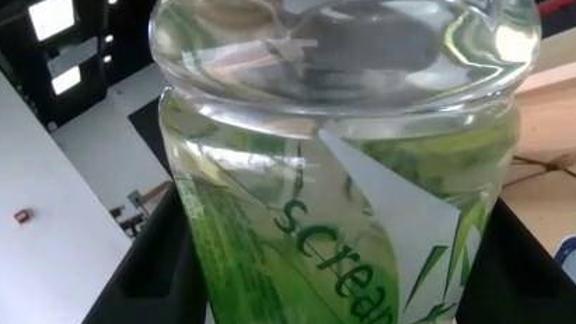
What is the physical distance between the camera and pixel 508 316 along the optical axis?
78 millimetres

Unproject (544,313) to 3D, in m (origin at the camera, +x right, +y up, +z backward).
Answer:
(0.044, -0.026, -0.077)

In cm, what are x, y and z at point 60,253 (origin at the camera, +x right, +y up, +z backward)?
(-170.7, -68.6, -343.7)

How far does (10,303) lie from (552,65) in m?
3.810

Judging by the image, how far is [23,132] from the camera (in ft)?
10.899

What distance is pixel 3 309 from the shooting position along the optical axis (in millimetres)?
3313

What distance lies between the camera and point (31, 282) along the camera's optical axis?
3392mm

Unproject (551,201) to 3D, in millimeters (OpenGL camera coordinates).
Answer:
(378, -56, -652)

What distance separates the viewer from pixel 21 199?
3.385 meters

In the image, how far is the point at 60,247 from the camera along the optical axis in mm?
3434

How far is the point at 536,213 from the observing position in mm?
647

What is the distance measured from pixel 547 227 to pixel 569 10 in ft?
5.505

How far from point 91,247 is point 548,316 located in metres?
3.654

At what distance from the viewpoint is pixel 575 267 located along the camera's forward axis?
41.8 cm

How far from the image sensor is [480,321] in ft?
0.290
